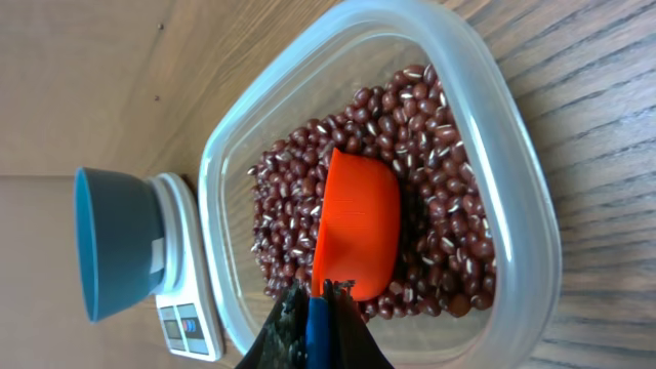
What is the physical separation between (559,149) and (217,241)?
0.160 m

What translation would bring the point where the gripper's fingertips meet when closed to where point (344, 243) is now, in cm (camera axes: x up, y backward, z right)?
(1.3, -2.6, 0.7)

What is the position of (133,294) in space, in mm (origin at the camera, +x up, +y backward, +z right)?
(-113, -334, -194)

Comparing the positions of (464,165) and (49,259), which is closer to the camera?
(464,165)

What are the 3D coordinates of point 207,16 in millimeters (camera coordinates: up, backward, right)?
(174, -346, -123)

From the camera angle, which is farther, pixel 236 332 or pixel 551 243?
pixel 236 332

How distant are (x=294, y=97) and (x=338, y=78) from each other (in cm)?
2.1

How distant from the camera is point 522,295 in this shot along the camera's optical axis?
67mm

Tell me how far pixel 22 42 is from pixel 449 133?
1.898 feet

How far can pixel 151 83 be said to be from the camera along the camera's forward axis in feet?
1.670

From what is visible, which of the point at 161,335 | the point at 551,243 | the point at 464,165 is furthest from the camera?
the point at 161,335

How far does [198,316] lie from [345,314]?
0.321 metres

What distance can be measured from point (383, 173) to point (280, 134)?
0.199 ft

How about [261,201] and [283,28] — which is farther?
[283,28]

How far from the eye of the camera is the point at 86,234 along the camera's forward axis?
0.417 metres

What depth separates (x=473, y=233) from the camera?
0.111m

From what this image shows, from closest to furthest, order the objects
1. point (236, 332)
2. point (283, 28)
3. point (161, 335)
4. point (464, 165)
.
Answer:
point (464, 165) → point (236, 332) → point (283, 28) → point (161, 335)

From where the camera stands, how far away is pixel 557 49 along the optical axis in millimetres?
120

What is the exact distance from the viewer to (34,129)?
2.157ft

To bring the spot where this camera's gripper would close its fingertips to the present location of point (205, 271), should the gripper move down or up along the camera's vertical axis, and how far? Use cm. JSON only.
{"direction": "down", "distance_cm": 5.9}

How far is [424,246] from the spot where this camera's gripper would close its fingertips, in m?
0.051

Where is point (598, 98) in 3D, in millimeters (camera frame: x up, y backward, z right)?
(29, -112, 93)

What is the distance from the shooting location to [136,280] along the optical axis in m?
0.328

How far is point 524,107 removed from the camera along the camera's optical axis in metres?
0.128

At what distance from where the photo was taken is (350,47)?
4.33 inches

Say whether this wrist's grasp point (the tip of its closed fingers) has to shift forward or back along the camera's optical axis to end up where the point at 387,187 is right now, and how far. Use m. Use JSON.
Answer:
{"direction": "forward", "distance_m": 0.034}

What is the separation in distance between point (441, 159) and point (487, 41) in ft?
0.195
